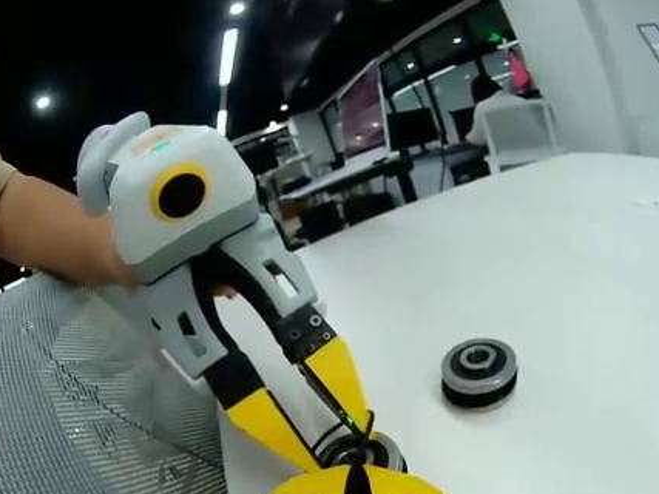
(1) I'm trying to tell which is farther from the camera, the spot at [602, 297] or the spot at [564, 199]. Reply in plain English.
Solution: The spot at [564, 199] is further away.
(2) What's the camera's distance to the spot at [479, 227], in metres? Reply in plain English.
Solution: Maybe 0.416m.
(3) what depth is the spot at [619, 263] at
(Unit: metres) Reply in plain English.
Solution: I'd say 0.210m.
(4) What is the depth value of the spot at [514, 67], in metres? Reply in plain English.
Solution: That's 1.886m.
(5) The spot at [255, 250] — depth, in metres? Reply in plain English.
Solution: Looks like 0.171m.
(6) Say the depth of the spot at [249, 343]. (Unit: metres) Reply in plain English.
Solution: About 0.315m from the camera.
